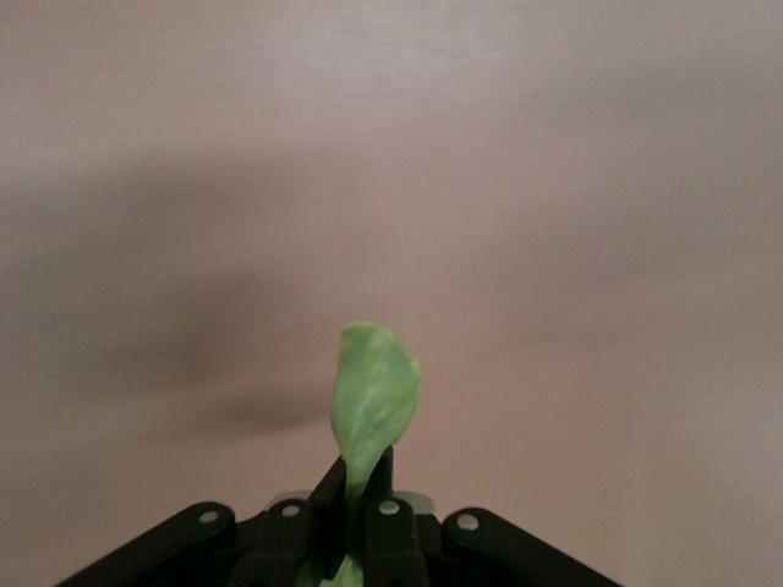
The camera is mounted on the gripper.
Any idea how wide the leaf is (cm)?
2.5
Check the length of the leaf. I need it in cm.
5.2
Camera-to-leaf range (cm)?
14.4
